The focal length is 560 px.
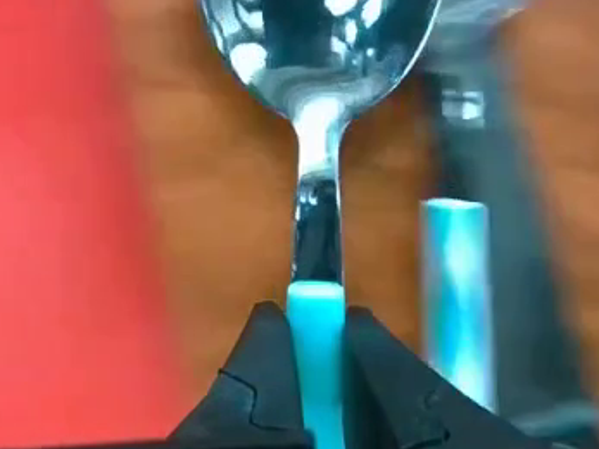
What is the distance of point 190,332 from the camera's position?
11.9 cm

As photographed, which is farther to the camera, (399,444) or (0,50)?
(0,50)

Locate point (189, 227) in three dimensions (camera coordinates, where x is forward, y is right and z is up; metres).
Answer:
(0.114, -0.023, -0.001)

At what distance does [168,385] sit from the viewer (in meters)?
0.128

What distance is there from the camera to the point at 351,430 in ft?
0.297

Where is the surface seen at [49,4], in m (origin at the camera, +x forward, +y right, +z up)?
(0.109, -0.049, 0.043)

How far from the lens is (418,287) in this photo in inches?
4.42

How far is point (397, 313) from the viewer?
11.4cm

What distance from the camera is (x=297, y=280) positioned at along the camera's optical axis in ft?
0.322

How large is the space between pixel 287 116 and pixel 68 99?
48mm

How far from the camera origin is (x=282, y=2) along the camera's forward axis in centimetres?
9.2

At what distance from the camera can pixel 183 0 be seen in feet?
0.342

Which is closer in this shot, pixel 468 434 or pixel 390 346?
pixel 468 434

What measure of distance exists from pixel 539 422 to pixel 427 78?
69mm

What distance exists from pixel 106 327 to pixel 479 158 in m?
0.087

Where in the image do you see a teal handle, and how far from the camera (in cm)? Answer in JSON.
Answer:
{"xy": [454, 278], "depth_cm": 10.4}

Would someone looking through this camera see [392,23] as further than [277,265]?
No

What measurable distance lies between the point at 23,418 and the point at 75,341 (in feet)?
0.082

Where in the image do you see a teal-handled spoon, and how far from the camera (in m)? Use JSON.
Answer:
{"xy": [318, 4], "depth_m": 0.091}
